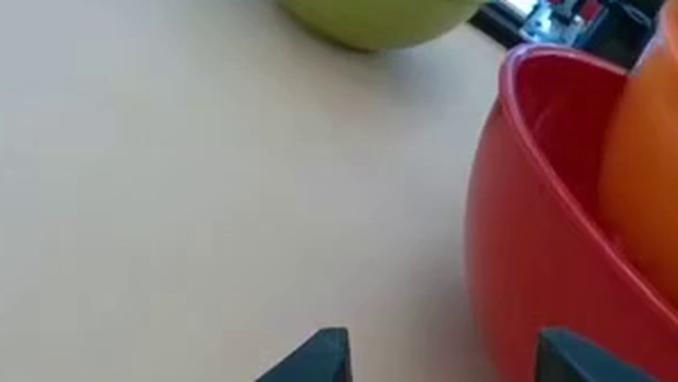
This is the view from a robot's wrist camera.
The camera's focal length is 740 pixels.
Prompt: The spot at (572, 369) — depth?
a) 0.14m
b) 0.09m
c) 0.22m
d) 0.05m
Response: b

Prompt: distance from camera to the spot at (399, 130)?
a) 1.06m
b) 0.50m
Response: b

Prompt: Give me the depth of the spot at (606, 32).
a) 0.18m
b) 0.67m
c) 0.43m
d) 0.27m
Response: b

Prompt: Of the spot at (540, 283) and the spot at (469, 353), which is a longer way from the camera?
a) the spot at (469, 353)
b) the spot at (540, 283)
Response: a

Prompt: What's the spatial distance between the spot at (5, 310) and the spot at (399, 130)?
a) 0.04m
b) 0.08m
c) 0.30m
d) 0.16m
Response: c

